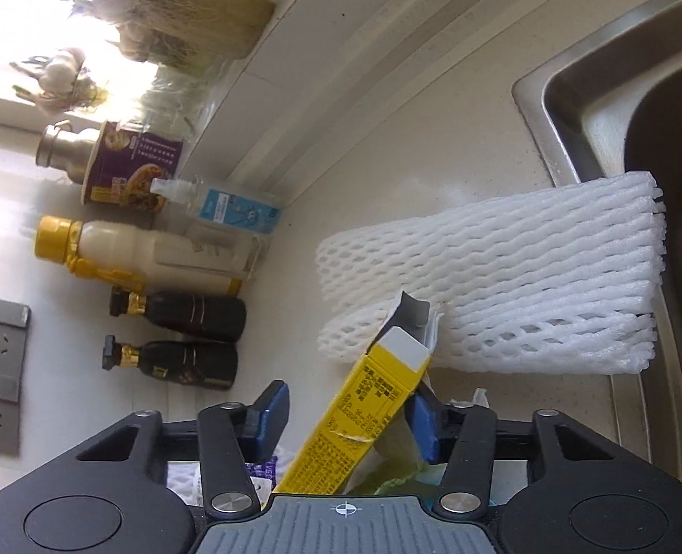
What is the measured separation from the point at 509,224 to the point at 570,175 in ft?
0.152

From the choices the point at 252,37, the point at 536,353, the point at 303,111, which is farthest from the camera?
the point at 303,111

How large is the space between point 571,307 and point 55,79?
0.422 metres

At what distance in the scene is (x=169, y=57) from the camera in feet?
0.929

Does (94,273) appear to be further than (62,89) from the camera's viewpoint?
Yes

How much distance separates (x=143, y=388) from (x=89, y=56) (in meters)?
0.359

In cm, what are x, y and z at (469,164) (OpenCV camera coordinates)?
(7.3, -6.5, 20.8)

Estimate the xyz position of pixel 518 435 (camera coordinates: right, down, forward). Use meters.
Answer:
(0.042, 0.037, 0.081)

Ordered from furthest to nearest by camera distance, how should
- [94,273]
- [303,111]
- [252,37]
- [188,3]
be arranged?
[94,273]
[303,111]
[252,37]
[188,3]

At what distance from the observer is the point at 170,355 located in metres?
0.366

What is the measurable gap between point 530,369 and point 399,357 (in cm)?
5.6

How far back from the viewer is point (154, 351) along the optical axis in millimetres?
359

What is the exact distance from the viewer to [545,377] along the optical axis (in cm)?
14.7

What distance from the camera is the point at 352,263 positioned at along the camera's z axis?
22.5 cm

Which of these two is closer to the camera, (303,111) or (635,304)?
(635,304)

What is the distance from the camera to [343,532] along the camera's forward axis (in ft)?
0.159

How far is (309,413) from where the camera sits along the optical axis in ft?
0.928

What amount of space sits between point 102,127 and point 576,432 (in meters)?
0.447

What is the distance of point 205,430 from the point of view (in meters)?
0.079

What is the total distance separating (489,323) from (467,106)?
0.143 meters

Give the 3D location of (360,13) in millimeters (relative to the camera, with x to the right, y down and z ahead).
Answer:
(12, -177, 219)

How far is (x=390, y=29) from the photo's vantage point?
22.2 cm

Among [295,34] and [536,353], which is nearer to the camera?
[536,353]
